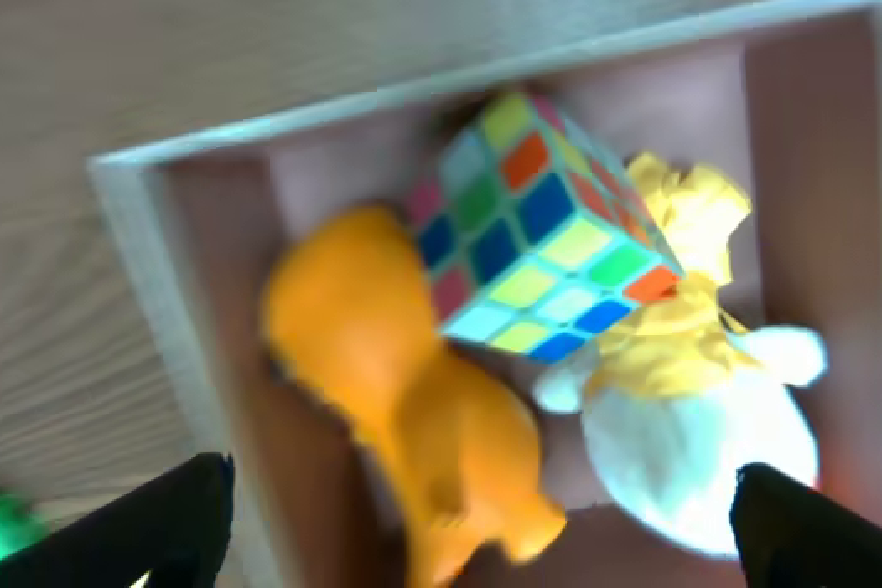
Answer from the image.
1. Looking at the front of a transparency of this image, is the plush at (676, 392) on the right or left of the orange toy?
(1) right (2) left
1
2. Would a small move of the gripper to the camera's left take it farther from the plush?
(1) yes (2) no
1
